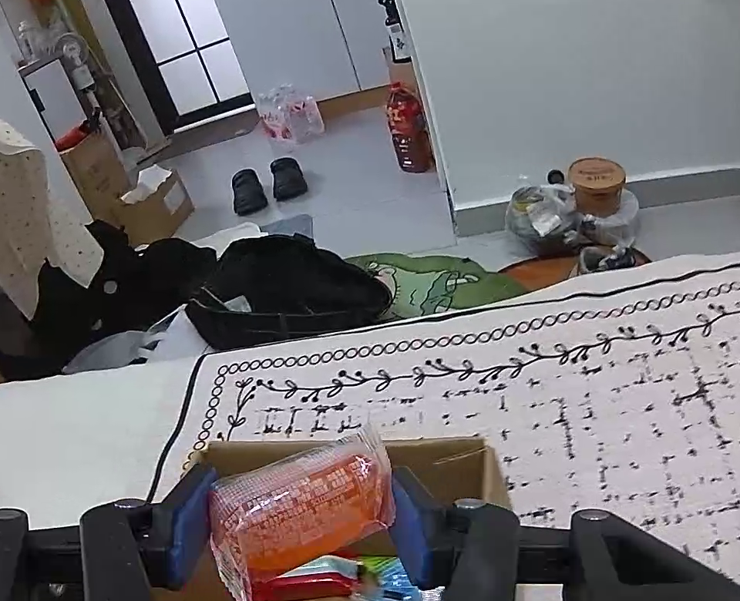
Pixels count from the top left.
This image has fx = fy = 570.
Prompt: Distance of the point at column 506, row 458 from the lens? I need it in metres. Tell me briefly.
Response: Somewhere near 0.36 m.

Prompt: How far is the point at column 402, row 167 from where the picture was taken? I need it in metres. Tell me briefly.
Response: 1.85 m or so.

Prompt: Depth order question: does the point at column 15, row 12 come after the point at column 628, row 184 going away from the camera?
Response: Yes

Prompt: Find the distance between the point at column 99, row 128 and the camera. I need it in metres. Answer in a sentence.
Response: It's about 1.81 m away.

